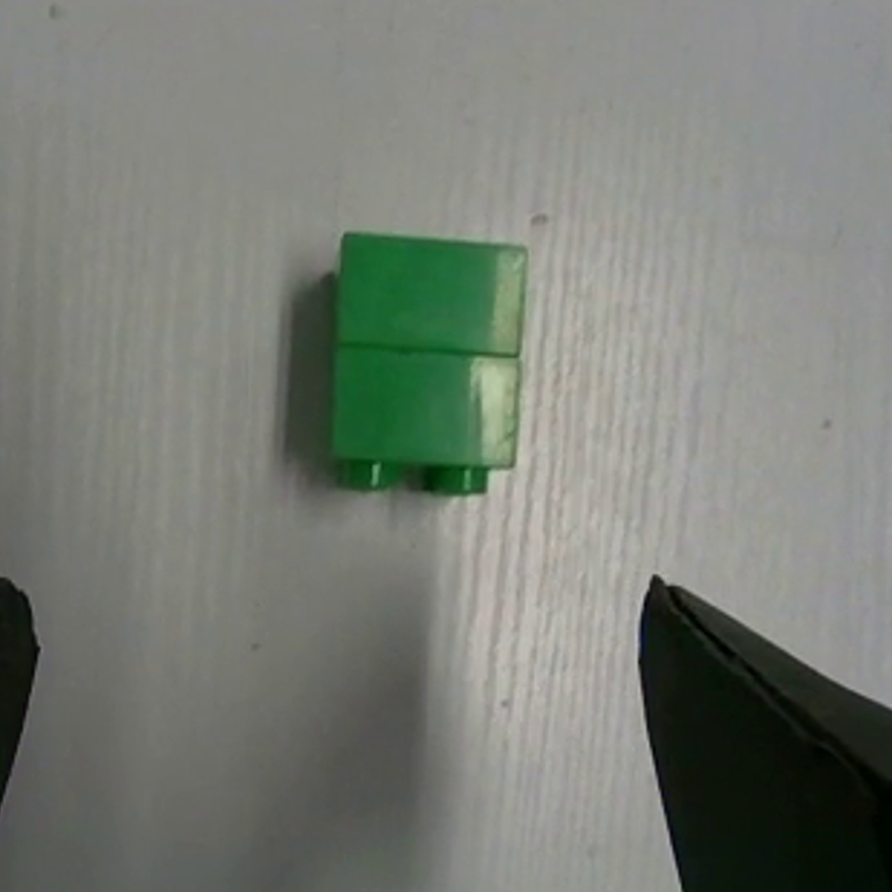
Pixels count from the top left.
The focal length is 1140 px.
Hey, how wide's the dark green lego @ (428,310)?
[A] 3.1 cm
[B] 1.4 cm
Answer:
A
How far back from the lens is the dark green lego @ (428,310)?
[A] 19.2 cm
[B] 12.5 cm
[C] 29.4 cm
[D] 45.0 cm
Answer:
A
